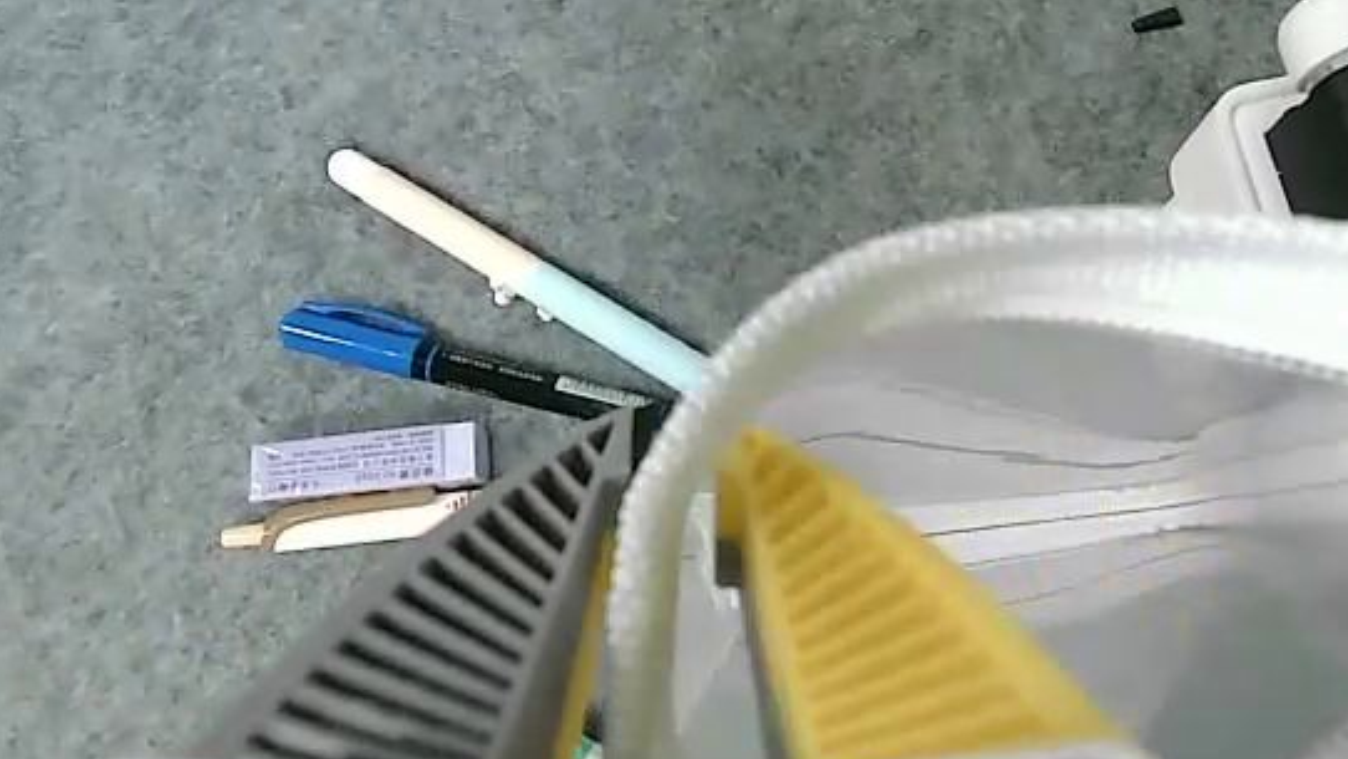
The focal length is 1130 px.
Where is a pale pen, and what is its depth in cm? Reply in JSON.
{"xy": [506, 274], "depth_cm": 30.5}
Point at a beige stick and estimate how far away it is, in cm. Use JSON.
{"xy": [346, 528], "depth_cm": 28.9}
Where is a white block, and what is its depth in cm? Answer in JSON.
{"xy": [371, 461], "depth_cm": 28.6}
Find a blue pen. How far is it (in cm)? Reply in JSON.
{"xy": [446, 354], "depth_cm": 29.9}
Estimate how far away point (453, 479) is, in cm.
28.5
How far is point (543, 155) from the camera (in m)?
0.318
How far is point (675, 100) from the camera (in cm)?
31.9
